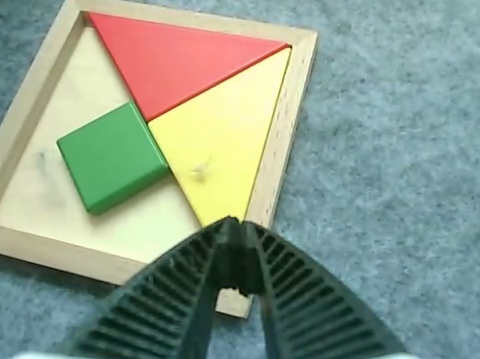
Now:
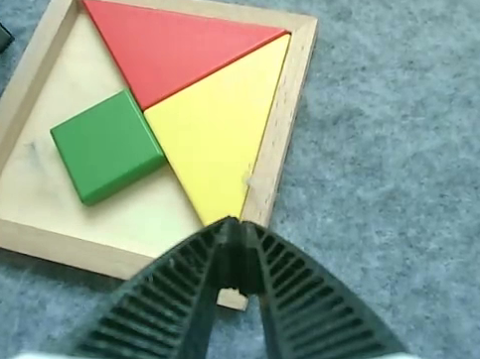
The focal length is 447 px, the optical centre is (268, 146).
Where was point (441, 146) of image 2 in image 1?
[439, 156]
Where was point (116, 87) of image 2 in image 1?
[121, 99]
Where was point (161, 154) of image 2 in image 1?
[165, 164]
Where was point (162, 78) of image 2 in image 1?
[166, 90]
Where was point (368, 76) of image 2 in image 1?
[366, 88]
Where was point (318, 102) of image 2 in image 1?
[318, 114]
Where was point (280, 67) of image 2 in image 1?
[281, 80]
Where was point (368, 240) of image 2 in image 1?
[367, 249]
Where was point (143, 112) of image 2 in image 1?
[147, 123]
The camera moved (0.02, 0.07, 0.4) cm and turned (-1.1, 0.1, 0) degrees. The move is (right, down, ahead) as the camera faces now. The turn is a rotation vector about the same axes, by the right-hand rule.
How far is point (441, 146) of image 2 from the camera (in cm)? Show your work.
Same point in image 1: (439, 156)
Lens distortion: small
Without the rotation = (439, 156) rotated by (1.1, -0.1, 0) degrees = (438, 147)
Shift in x = 438 - 441 = -3 px, too small to triangulate
Estimated depth ≈ 16.7 cm
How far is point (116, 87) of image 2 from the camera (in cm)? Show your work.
Same point in image 1: (121, 99)
Lens distortion: small
Without the rotation = (121, 99) rotated by (1.1, -0.1, 0) degrees = (120, 90)
Shift in x = 120 - 116 = 4 px, too small to triangulate
Estimated depth ≈ 18.9 cm
